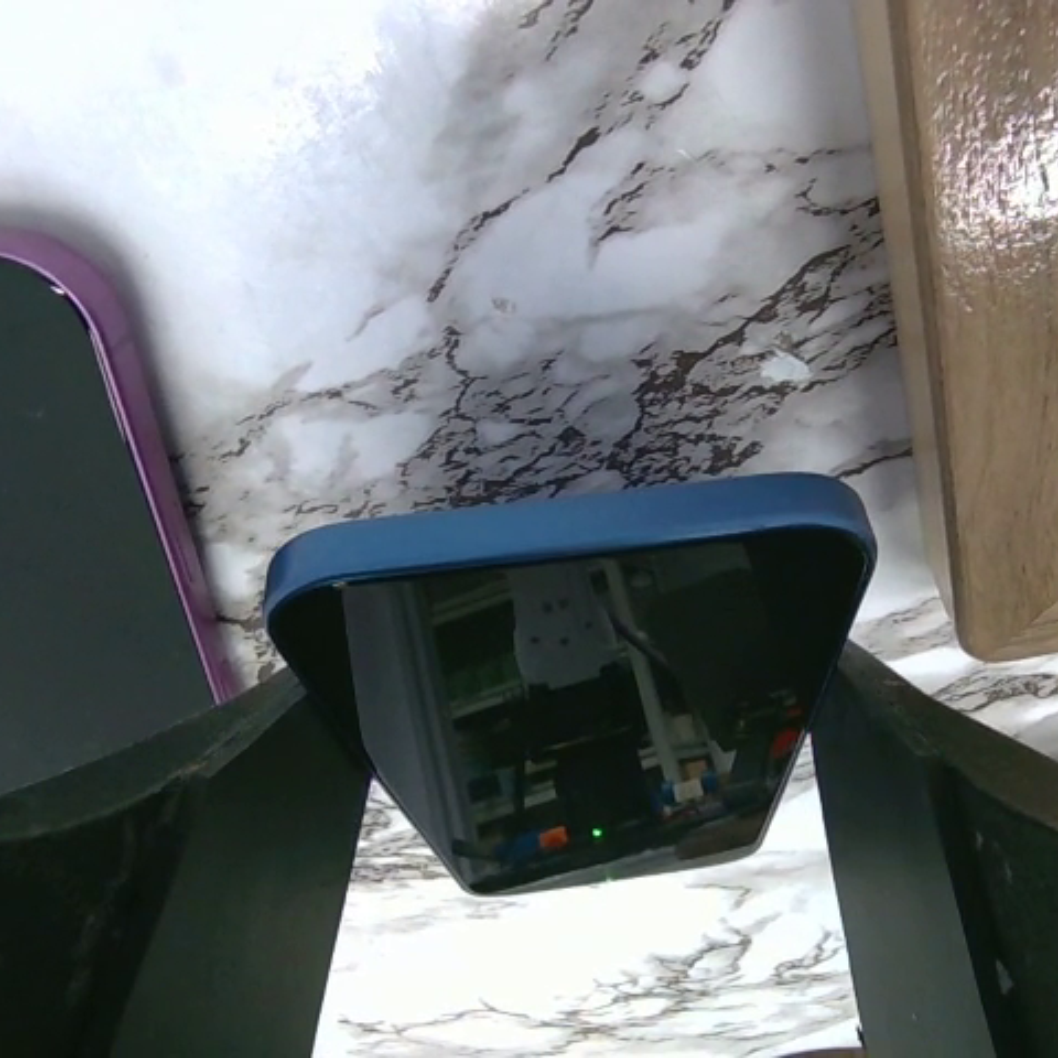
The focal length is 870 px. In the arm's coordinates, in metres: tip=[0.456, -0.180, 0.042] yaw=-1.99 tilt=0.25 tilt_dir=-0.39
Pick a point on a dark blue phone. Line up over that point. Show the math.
Dark blue phone: at (578, 673)
Spot straight below the gripper: (597, 648)
Error right in the picture ≈ 0.000 m
Error up in the picture ≈ 0.021 m, ignoring height (the point only appears below the landing spot because of the viewpoint)
Picture right, in the arm's axes = (cos(yaw), sin(yaw)) = (cos(-1.99), sin(-1.99)) = (-0.407, -0.913)
Picture up, in the arm's axes = (-sin(yaw), cos(yaw)) = (0.913, -0.407)
Move = error right × picture right + error up × picture up = 0.000 × (-0.407, -0.913) + 0.021 × (0.913, -0.407) = (0.019, -0.009) m
New position = tip + move = (0.456, -0.180) + (0.019, -0.009) = (0.475, -0.189) m
Length of the move = √(0.019² + (-0.009)²) = 0.021 m
Already lined up (within 0.02 m)? 0.021 ≥ 0.02, so no
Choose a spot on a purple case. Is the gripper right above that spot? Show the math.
Purple case: at (34, 554)
Spot straight below the gripper: (597, 648)
Error right in the picture ≈ -0.101 m
Error up in the picture ≈ 0.011 m
Picture right, in the arm's axes = (cos(yaw), sin(yaw)) = (cos(-1.99), sin(-1.99)) = (-0.407, -0.913)
Picture up, in the arm's axes = (-sin(yaw), cos(yaw)) = (0.913, -0.407)
Move = error right × picture right + error up × picture up = -0.101 × (-0.407, -0.913) + 0.011 × (0.913, -0.407) = (0.051, 0.088) m
New position = tip + move = (0.456, -0.180) + (0.051, 0.088) = (0.507, -0.092) m
Length of the move = √(0.051² + 0.088²) = 0.102 m
Lined up (within 0.02 m)? 0.102 ≥ 0.02, so no
